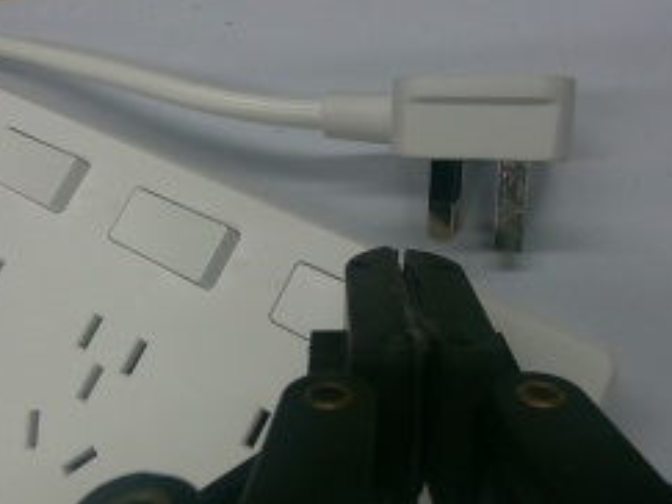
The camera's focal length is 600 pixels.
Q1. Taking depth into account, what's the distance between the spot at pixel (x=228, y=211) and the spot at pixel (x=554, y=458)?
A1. About 3.5 inches

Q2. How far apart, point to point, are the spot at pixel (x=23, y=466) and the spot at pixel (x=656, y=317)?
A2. About 5.4 inches

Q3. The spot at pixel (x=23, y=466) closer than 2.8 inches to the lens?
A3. No

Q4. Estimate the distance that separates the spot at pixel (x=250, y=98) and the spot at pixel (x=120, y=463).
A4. About 3.3 inches

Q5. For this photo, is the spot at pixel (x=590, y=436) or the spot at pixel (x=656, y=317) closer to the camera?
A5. The spot at pixel (x=590, y=436)

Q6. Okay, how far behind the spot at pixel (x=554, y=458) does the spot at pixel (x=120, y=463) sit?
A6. About 2.3 inches

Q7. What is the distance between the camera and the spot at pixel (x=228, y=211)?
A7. About 5.1 inches

